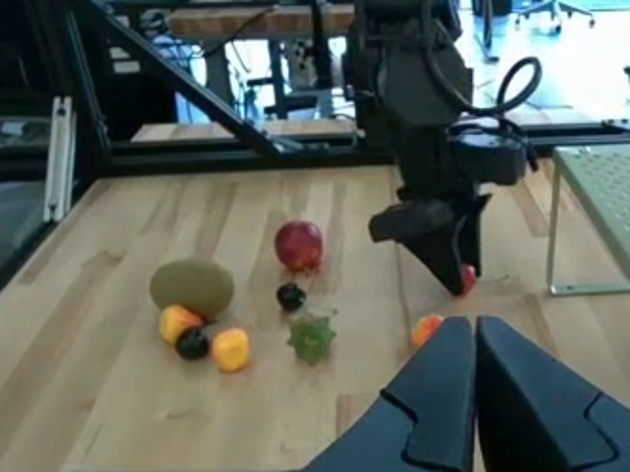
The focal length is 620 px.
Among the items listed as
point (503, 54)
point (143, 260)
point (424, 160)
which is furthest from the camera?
point (503, 54)

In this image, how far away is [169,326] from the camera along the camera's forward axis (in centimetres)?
51.8

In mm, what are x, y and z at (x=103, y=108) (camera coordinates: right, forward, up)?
(-280, 902, 171)

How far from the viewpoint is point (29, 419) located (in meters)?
0.474

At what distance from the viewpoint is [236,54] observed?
72.31 inches

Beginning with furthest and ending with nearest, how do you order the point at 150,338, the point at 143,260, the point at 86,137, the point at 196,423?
the point at 86,137 > the point at 143,260 > the point at 150,338 > the point at 196,423

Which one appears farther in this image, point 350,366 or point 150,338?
point 150,338

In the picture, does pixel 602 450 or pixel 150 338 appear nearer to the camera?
pixel 602 450

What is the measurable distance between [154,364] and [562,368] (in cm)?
46.8

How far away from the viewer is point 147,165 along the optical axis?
839 millimetres

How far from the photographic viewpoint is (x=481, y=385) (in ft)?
0.285

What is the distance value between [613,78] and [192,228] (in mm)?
3151

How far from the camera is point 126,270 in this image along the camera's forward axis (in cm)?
64.1

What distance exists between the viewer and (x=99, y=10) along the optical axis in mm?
749

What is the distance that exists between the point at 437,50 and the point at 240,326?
0.911 feet

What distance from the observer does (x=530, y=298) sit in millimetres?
527

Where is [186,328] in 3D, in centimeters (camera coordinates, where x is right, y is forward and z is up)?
(-9.9, 51.6, -7.4)

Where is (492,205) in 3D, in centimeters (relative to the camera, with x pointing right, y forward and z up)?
(20.2, 68.6, 3.5)

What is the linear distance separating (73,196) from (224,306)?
35.1 cm

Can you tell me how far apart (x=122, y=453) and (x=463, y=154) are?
0.331 metres

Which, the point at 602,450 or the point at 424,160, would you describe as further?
the point at 424,160

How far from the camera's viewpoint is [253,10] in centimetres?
177.4

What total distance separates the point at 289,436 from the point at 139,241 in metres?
0.335
